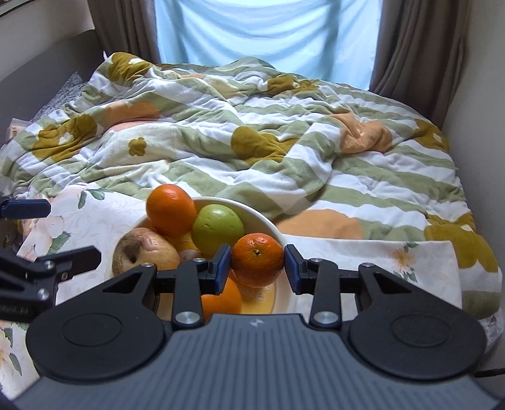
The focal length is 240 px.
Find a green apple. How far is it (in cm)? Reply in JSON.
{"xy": [218, 225], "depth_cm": 22.7}
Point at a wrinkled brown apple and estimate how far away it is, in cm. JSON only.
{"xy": [141, 245], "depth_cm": 18.8}
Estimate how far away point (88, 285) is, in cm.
21.9
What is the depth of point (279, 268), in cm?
13.0
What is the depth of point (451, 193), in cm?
52.1
